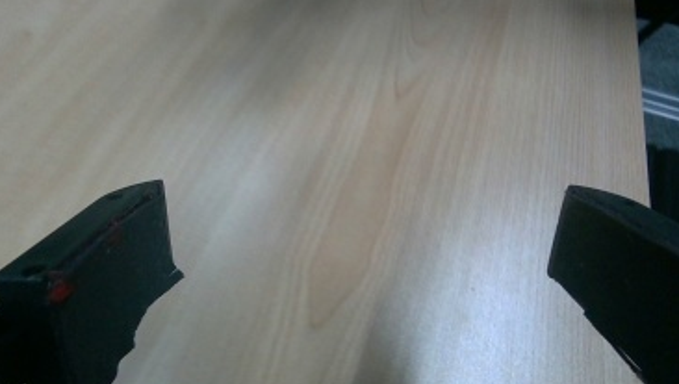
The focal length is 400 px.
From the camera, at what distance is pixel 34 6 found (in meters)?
0.244

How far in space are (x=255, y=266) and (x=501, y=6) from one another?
235 mm

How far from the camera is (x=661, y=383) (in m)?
0.071

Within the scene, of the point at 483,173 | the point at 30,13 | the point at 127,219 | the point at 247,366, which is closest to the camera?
the point at 127,219

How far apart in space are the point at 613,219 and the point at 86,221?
9.2 centimetres

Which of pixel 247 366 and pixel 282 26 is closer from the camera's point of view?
pixel 247 366

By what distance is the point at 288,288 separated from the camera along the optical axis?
0.161 metres

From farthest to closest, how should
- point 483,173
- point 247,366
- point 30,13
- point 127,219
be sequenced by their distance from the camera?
point 30,13 > point 483,173 > point 247,366 > point 127,219

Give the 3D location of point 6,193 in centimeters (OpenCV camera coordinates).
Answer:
(-15.1, 0.1, 17.4)

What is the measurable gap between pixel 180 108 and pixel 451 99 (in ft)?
0.474

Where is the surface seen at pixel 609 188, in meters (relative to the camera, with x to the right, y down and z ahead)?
(0.128, -0.002, 0.196)

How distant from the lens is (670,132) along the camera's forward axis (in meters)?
1.072

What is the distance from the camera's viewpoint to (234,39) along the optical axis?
0.236m

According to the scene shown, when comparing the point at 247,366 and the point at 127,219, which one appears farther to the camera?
the point at 247,366

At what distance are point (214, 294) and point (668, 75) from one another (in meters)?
1.488

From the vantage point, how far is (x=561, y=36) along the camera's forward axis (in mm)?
256

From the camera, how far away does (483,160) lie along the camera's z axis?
200 mm

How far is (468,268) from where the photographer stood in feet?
0.557

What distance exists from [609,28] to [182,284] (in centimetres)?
29.5

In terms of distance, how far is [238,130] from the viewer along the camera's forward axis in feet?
0.659

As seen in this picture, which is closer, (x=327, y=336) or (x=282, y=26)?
(x=327, y=336)

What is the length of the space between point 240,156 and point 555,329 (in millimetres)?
153

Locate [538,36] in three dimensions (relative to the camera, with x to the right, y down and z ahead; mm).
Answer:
(124, -98, 254)
